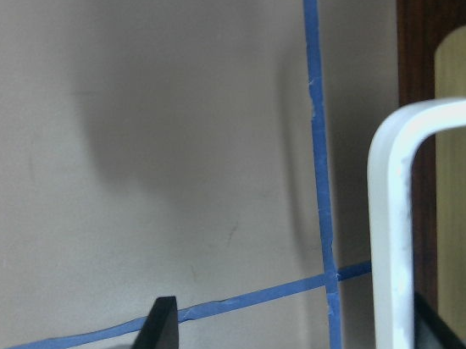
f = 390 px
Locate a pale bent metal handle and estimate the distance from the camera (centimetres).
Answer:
column 388, row 241, 14.3 centimetres
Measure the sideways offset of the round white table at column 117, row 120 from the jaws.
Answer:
can't see any round white table
